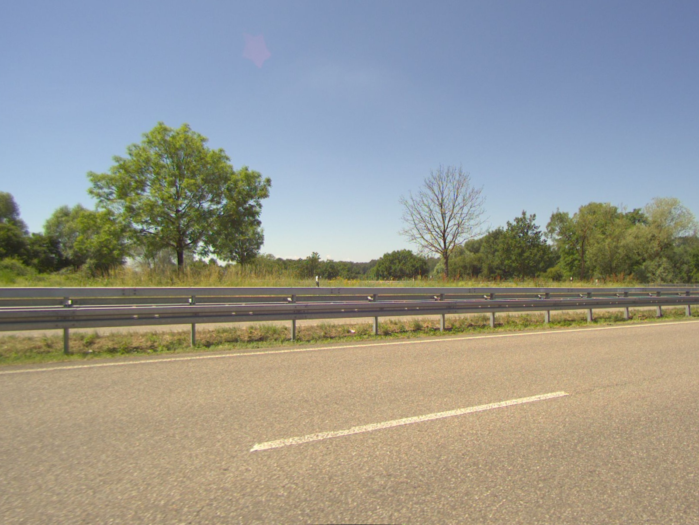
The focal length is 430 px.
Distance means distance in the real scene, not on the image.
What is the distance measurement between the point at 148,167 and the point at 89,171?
394 centimetres

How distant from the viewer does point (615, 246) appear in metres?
49.8

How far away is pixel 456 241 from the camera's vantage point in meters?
34.4

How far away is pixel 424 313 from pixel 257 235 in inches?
1432

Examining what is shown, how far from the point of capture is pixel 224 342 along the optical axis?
304 inches

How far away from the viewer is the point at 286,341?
818 centimetres

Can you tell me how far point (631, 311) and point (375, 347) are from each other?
1216 cm

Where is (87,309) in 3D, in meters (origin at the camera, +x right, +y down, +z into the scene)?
(-4.30, 0.74, 7.16)

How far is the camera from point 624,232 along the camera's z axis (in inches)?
2141

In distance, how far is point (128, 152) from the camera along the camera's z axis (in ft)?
77.1

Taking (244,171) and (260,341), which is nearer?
(260,341)

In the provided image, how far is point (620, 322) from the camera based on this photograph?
11858 millimetres

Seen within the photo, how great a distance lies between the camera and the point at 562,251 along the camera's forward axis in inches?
2929

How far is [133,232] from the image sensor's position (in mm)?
23452

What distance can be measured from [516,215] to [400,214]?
24.0 metres

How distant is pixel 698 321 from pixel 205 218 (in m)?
25.5

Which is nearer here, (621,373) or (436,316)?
(621,373)

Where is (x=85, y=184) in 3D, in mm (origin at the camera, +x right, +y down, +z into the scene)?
(-14193, -4018, 23483)

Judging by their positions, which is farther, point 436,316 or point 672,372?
point 436,316

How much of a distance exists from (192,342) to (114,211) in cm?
2371

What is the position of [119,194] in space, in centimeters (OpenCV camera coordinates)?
(-1310, -372, 2478)

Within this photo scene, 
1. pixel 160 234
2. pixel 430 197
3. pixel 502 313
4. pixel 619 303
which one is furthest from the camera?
pixel 430 197

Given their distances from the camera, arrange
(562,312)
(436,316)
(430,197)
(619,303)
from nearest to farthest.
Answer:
(436,316) < (562,312) < (619,303) < (430,197)
